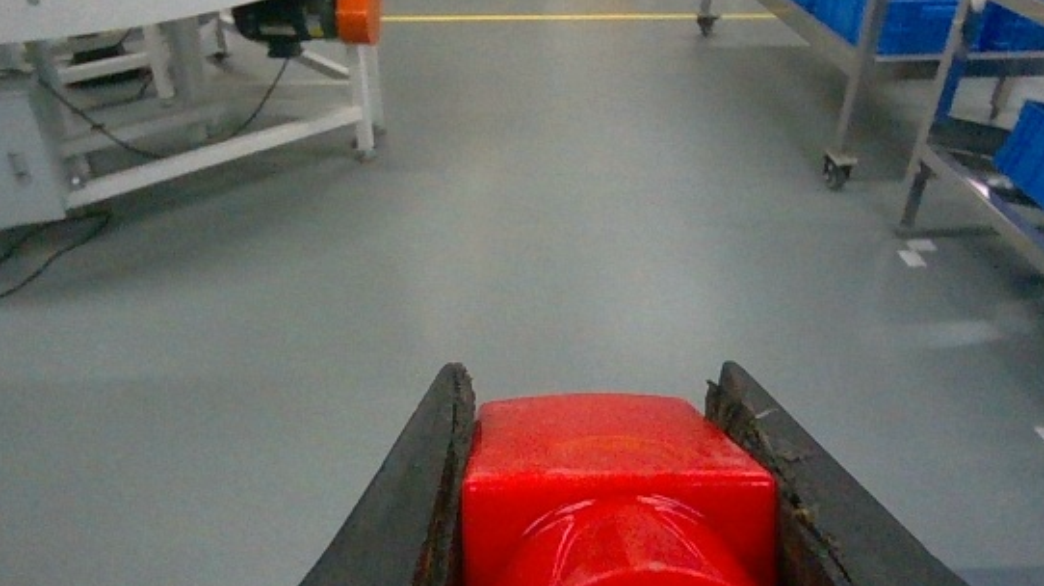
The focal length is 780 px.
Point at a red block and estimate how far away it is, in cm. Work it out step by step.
Position in the image: (619, 521)
Edge pixels: (463, 534), (773, 534)
Span in the image = 773 − 463 = 310 px
True span ≈ 2.9 cm
Distance from the camera = focal length × true span ÷ span in the image = 780 × 2.9 ÷ 310 = 7.3 cm
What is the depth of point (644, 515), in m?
0.075
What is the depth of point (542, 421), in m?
0.092
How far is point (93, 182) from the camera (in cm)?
194.8
